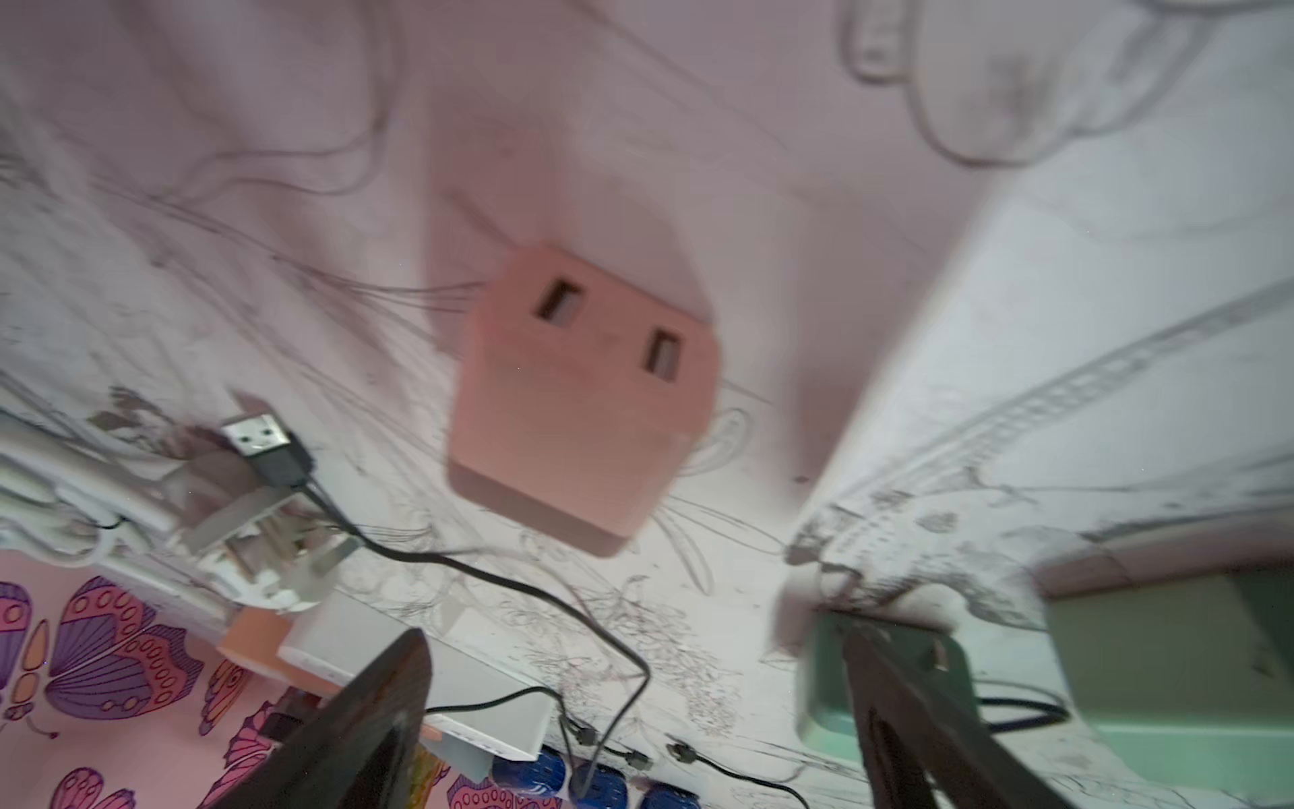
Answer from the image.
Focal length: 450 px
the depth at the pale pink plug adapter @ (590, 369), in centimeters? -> 7.0 cm
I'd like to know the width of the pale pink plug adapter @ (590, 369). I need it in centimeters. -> 3.8 cm
